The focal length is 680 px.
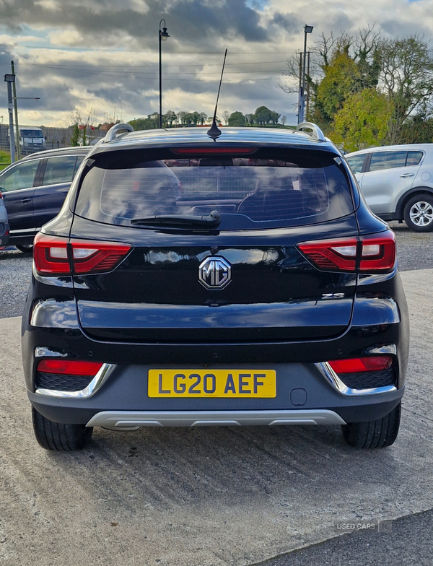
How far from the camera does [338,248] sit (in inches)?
115

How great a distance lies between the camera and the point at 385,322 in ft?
9.83

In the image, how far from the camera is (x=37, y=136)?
2056 inches

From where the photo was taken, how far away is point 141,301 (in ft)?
9.52

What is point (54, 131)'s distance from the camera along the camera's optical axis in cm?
6456

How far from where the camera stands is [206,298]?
113 inches

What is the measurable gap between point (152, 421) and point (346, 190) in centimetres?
135

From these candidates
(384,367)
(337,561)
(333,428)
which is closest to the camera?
(337,561)

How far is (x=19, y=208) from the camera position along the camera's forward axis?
11773 millimetres

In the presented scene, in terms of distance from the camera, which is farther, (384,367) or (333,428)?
(333,428)

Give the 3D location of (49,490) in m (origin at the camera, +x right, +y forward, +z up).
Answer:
(-0.78, 3.17, -0.97)

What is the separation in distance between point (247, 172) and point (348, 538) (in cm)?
163

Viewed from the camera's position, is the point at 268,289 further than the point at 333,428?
No

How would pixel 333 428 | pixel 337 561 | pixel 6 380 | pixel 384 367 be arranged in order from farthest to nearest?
pixel 6 380 → pixel 333 428 → pixel 384 367 → pixel 337 561

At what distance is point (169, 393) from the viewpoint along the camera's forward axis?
9.54 ft

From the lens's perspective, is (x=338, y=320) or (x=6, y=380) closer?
(x=338, y=320)

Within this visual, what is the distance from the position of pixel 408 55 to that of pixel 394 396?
39.9m

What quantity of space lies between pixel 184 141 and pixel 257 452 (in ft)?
5.47

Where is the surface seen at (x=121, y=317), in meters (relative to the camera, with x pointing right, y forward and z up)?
(-0.41, 2.90, -0.15)

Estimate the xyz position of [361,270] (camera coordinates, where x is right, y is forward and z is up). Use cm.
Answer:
(64, 296, 6)

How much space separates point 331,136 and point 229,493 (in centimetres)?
4139

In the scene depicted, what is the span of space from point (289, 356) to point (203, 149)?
1016 millimetres

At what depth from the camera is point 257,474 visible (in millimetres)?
3328
